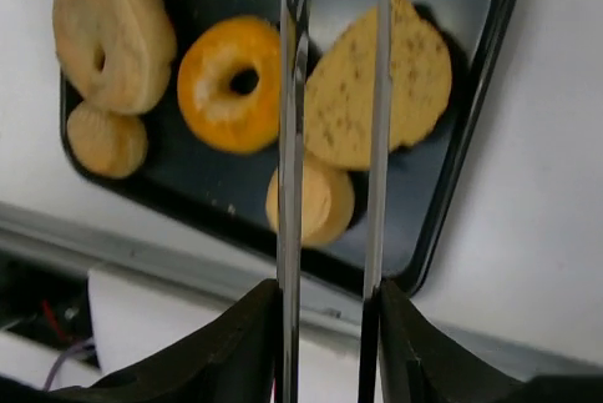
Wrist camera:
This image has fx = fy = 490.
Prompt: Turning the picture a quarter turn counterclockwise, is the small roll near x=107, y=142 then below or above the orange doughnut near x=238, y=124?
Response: Below

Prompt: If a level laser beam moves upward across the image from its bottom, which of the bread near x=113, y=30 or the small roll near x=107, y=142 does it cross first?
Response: The small roll

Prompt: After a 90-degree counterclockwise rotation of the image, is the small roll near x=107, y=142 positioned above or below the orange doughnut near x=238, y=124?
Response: Below

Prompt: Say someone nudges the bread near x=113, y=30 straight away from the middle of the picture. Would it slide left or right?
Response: Left

